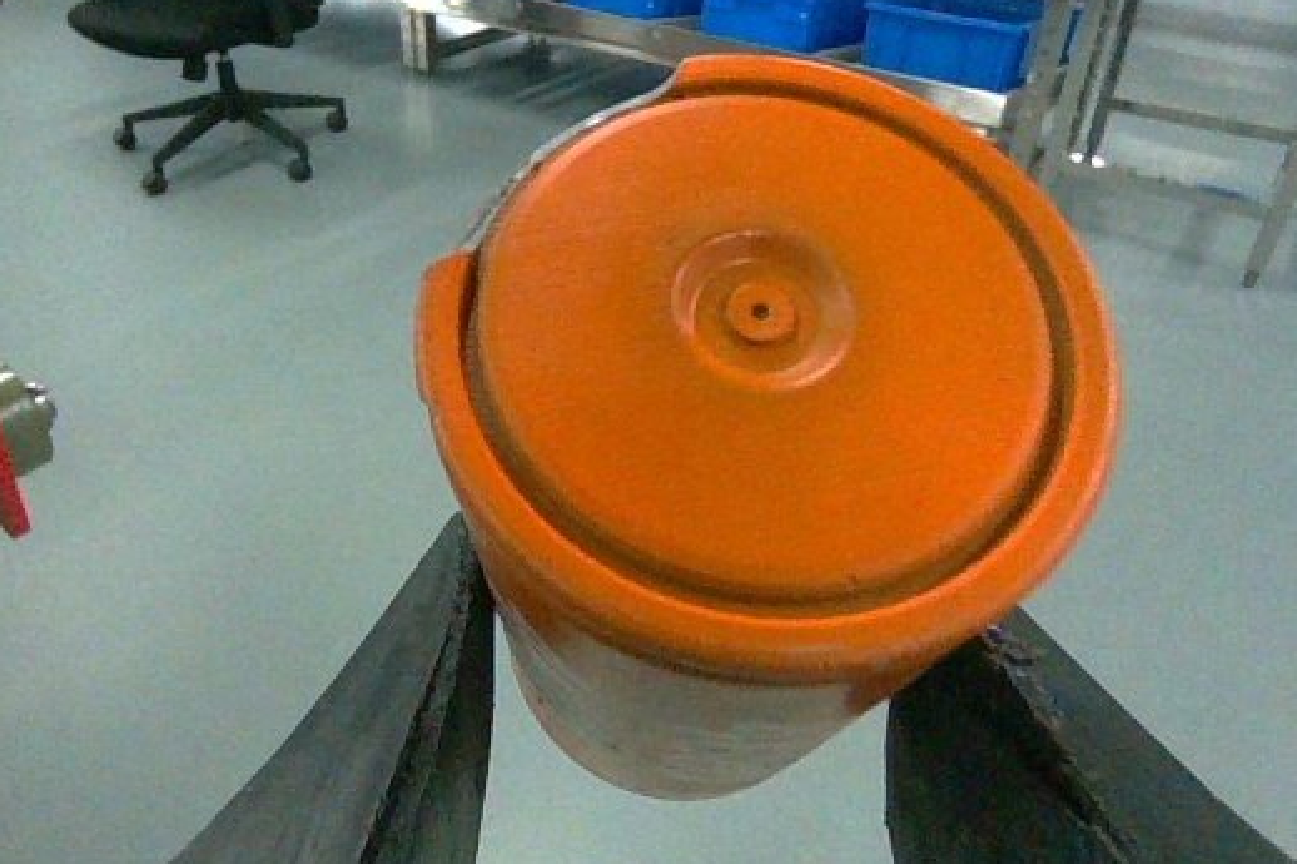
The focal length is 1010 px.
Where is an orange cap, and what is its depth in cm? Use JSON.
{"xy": [769, 414], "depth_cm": 6.3}
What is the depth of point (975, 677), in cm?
7.6
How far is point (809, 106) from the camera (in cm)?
7.0
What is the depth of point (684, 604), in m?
0.06
